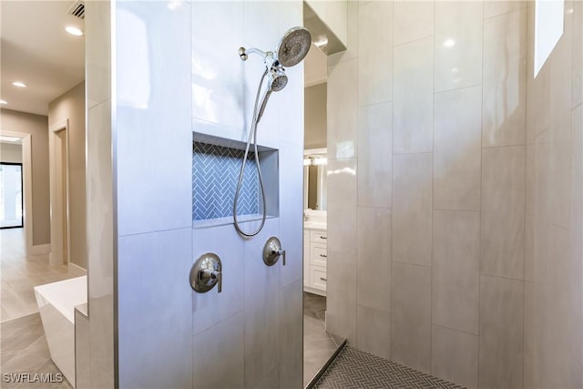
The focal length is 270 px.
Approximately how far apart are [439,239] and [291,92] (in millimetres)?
1360

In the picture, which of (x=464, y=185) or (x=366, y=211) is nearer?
(x=464, y=185)

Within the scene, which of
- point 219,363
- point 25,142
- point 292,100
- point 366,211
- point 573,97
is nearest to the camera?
point 573,97

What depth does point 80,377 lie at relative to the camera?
105 centimetres

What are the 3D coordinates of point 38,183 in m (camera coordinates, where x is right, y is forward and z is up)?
(-4.62, 4.89, 0.20)

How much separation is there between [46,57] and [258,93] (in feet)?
10.9

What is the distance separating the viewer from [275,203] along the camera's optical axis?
4.75ft

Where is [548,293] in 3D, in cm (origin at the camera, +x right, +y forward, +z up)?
(105, 109, -40)

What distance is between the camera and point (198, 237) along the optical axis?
40.7 inches

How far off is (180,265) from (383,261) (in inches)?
60.1

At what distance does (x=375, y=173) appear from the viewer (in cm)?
203

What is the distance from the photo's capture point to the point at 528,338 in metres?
1.48

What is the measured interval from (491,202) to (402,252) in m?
0.63

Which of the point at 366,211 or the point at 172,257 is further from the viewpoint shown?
the point at 366,211

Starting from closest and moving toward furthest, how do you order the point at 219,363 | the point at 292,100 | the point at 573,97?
1. the point at 573,97
2. the point at 219,363
3. the point at 292,100

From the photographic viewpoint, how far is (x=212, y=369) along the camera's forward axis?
1.10 m

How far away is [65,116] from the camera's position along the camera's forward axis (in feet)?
13.1

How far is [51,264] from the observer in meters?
4.32

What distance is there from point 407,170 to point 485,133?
1.62 ft

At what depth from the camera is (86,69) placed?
868 millimetres

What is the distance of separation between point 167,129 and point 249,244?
619 millimetres

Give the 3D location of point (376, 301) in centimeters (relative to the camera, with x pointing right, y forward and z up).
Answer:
(65, 204, -82)
